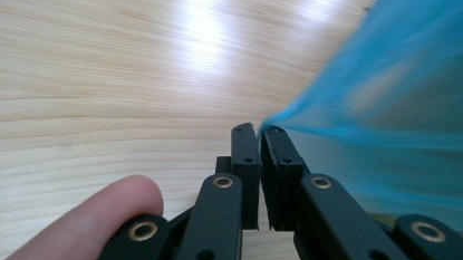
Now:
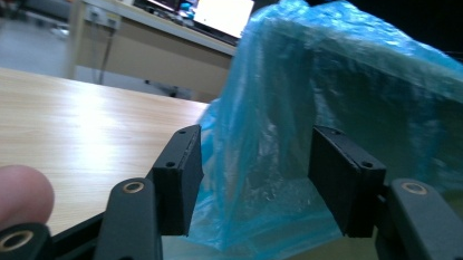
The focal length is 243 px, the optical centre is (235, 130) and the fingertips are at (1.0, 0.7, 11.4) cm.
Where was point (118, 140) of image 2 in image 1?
[241, 10]
